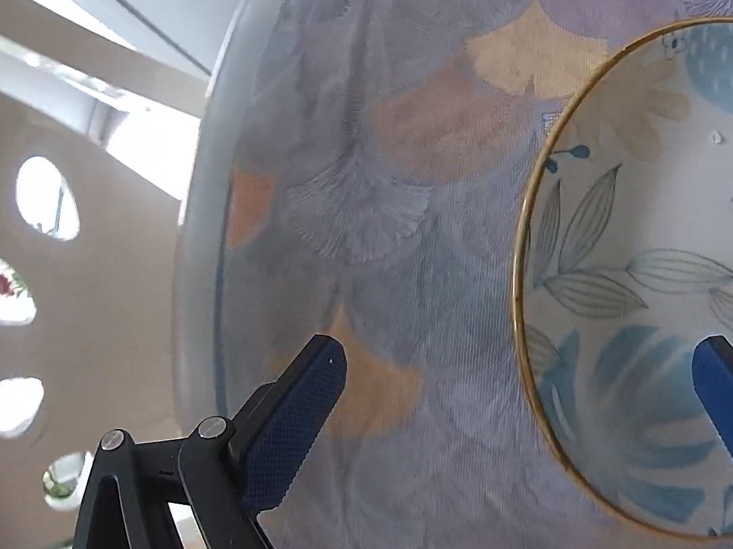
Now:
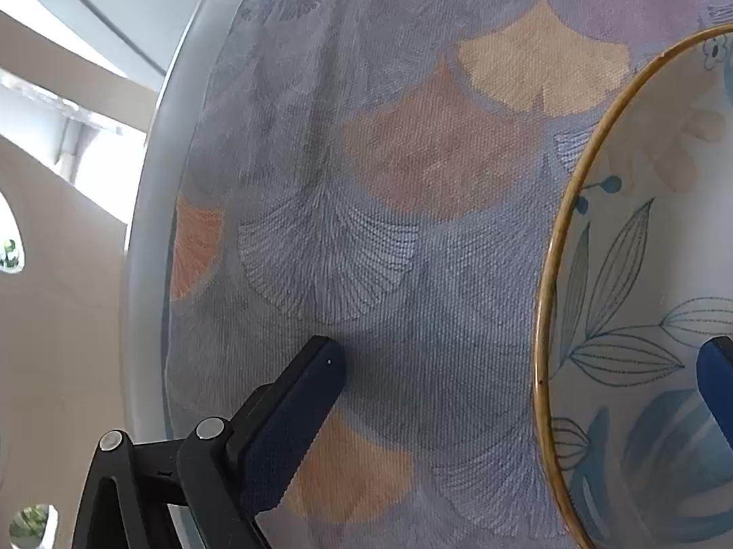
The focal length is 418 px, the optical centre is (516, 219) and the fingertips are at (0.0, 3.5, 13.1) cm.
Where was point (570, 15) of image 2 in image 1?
[559, 14]
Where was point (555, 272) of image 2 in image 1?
[529, 216]
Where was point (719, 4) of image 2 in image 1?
out of view
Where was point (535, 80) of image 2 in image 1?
[528, 70]
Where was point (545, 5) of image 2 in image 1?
[538, 6]
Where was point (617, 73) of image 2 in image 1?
[596, 63]
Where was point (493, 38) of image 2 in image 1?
[494, 35]
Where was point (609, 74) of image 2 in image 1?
[590, 64]
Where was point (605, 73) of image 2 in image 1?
[586, 63]
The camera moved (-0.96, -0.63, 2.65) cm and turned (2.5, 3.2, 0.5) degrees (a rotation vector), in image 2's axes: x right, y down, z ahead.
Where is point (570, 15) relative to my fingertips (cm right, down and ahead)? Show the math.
Match in image 1: (559, 14)
Lens distortion: noticeable, but triangulation still works here
With the camera's turn undone = (559, 14) rotated by (-2.5, -3.2, -0.5) degrees = (533, 37)
Shift in x = 533 - 570 = -37 px
Pixels from centre = 533 - 516 = 17 px
Depth = (focal length * move right - pixels from centre * move ahead) / shift = (418 * (-0.96) - 17 * 2.65) / (-37) = (-401.28 - 45.05) / (-37) = -446.33 / (-37) = 12.1 cm
Right of the camera: about 1.7 cm
Down from the camera: about -6.5 cm
Offset = (right, down, depth) - fingertips = (1.7, -6.5, 12.1) - (0.0, 3.5, 13.1) = (1.7, -10.0, -1.0) cm
Is that point where the fingertips would close? no
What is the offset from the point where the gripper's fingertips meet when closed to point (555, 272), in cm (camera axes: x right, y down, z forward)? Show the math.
Match in image 1: (529, 216)
Lens distortion: small
With the camera's turn undone = (529, 216) rotated by (-2.5, -3.2, -0.5) degrees = (506, 234)
Shift in x = 506 - 555 = -49 px
Pixels from centre = 506 - 516 = -10 px
Depth = (focal length * move right - pixels from centre * move ahead) / shift = (418 * (-0.96) - (-10) * 2.65) / (-49) = (-401.28 - (-26.5)) / (-49) = -374.78 / (-49) = 7.6 cm
Right of the camera = (x - centre x) * depth / focal length = (555 - 516) * 7.6 / 418 = 0.7 cm
Down from the camera = (y - centre y) * depth / focal length = (272 - 219) * 7.6 / 418 = 1.0 cm
Offset = (right, down, depth) - fingertips = (0.7, 1.0, 7.6) - (0.0, 3.5, 13.1) = (0.7, -2.5, -5.5) cm
Is that point where the fingertips would close? no
